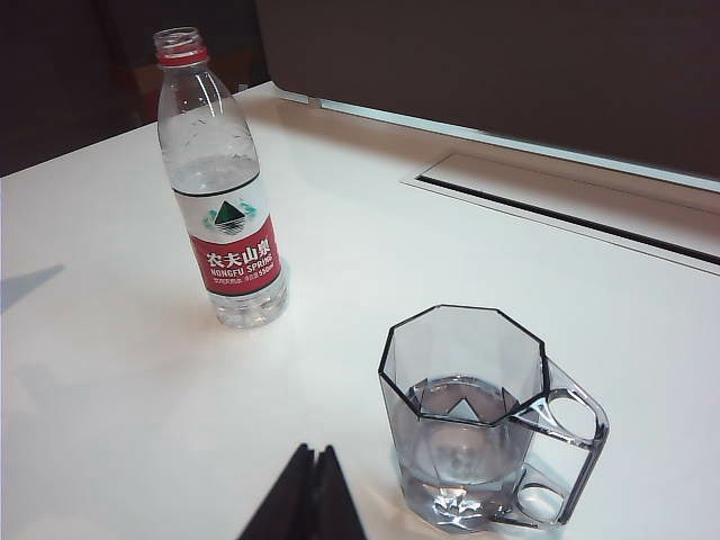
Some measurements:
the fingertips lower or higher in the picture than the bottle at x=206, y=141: Lower
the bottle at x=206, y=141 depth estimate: 339 millimeters
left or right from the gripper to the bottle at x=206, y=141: Left
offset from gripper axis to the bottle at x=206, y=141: 103 millimeters to the left; 24 millimeters down
